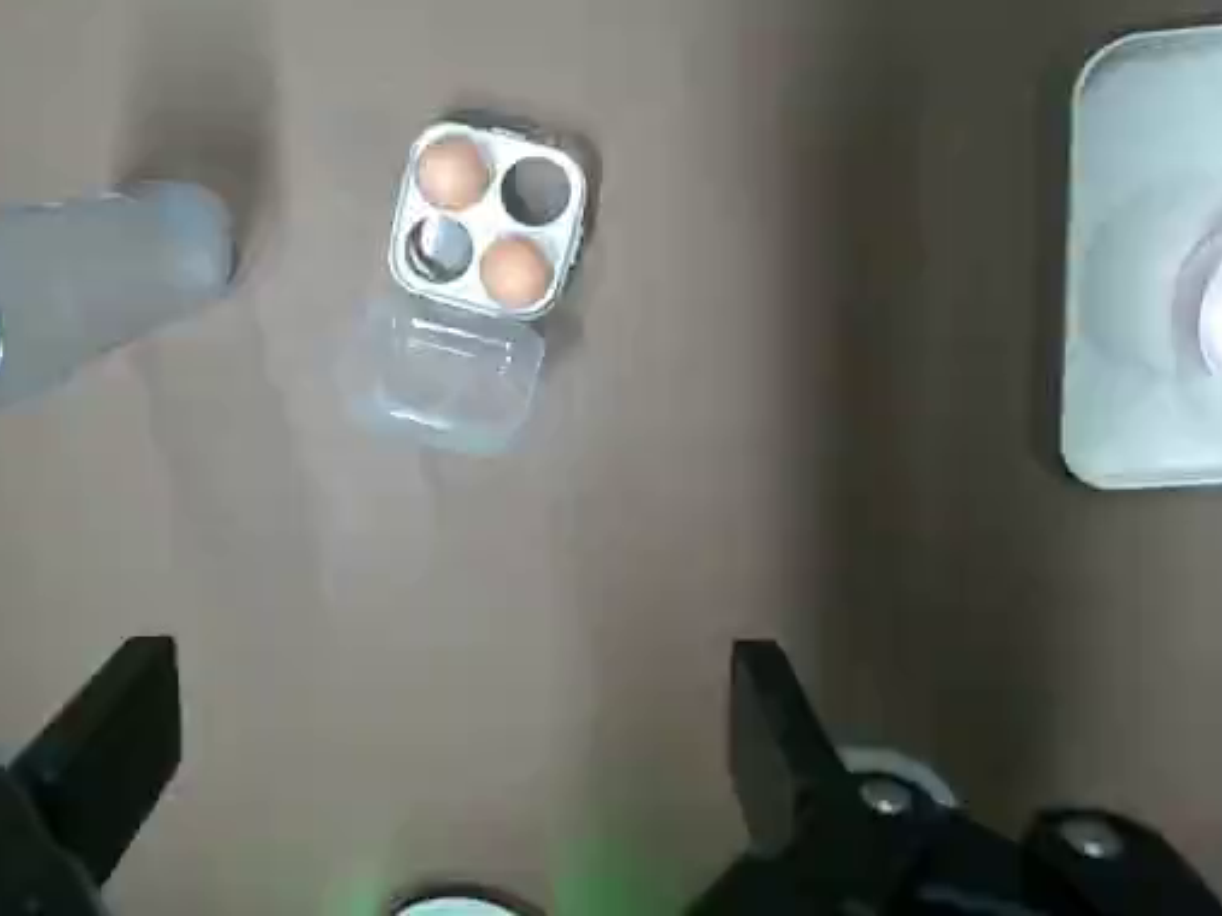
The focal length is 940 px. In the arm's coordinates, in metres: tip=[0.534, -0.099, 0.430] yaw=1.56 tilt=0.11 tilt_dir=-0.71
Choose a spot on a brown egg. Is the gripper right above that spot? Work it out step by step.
Brown egg: at (514, 266)
Spot straight below the gripper: (557, 292)
Offset right in the picture ≈ -0.024 m
Offset up in the picture ≈ 0.016 m
Picture right, in the arm's axes = (cos(yaw), sin(yaw)) = (cos(1.56), sin(1.56)) = (0.011, 1.000)
Picture up, in the arm's axes = (-sin(yaw), cos(yaw)) = (-1.000, 0.011)
Move = offset right × picture right + offset up × picture up = -0.024 × (0.011, 1.000) + 0.016 × (-1.000, 0.011) = (-0.016, -0.024) m
Goal = tip + move = (0.534, -0.099) + (-0.016, -0.024) = (0.518, -0.123) m
Length of the move = √((-0.016)² + (-0.024)²) = 0.029 m
Lined up (within 0.02 m)? 0.029 ≥ 0.02, so no
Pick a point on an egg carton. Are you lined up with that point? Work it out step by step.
Egg carton: at (531, 203)
Spot straight below the gripper: (557, 292)
Offset right in the picture ≈ -0.017 m
Offset up in the picture ≈ 0.050 m
Picture right, in the arm's axes = (cos(yaw), sin(yaw)) = (cos(1.56), sin(1.56)) = (0.011, 1.000)
Picture up, in the arm's axes = (-sin(yaw), cos(yaw)) = (-1.000, 0.011)
Move = offset right × picture right + offset up × picture up = -0.017 × (0.011, 1.000) + 0.050 × (-1.000, 0.011) = (-0.050, -0.016) m
Goal = tip + move = (0.534, -0.099) + (-0.050, -0.016) = (0.484, -0.115) m
Length of the move = √((-0.050)² + (-0.016)²) = 0.052 m
Lined up (within 0.02 m)? 0.052 ≥ 0.02, so no
